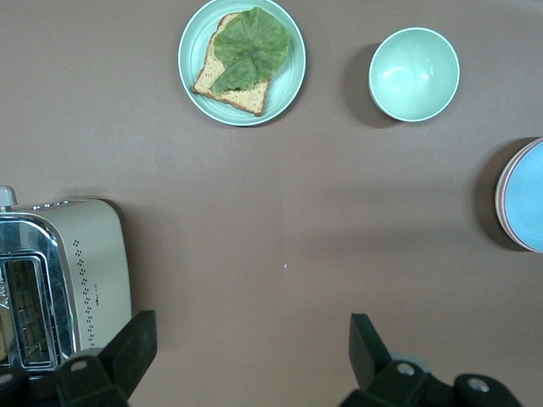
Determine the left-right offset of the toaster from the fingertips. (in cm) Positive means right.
-24.6

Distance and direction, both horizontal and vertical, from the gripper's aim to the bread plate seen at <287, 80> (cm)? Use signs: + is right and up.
(+3.0, +23.2)

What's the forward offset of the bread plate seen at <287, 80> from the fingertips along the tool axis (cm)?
38.2

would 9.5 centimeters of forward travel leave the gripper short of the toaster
Yes.

